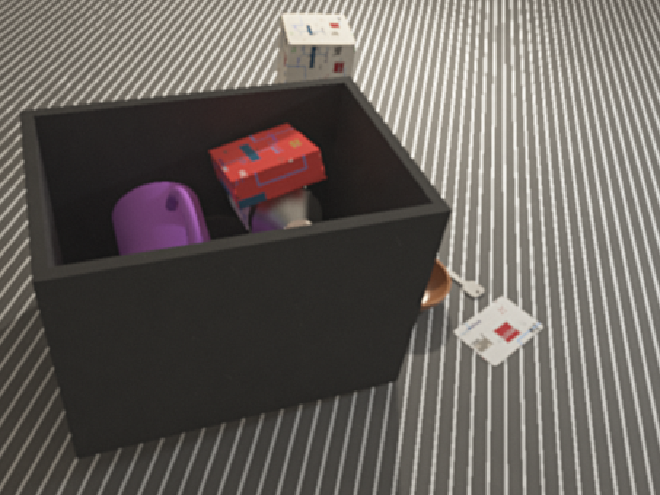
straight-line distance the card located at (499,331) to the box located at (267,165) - 0.327 m.
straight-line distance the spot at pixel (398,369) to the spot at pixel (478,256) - 0.218 m.
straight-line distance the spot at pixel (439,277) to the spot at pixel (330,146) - 0.193 m.
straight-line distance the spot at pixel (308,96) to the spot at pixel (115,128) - 0.179 m.
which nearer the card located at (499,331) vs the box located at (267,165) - The box.
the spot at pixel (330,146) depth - 0.681 m.
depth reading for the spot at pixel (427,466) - 0.606 m.
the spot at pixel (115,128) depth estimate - 0.575 m.
